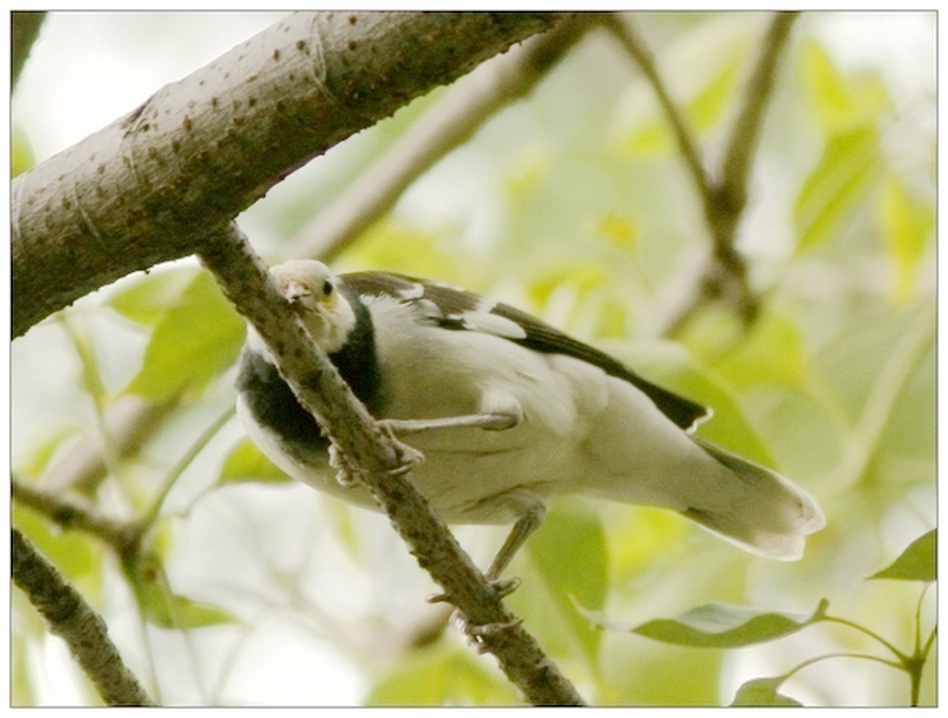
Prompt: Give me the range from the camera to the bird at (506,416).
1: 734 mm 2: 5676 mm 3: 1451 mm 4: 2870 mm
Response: 1

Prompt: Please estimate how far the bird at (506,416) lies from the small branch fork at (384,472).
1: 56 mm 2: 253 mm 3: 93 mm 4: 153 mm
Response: 3

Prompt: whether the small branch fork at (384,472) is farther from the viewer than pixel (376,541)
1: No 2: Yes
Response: 1

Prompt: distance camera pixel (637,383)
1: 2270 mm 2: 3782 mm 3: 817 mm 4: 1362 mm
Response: 3

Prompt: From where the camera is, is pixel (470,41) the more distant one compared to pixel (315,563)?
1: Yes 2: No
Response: 2

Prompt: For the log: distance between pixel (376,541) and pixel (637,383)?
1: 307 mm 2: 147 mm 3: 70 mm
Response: 2

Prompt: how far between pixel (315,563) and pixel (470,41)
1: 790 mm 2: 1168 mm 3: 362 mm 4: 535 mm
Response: 3

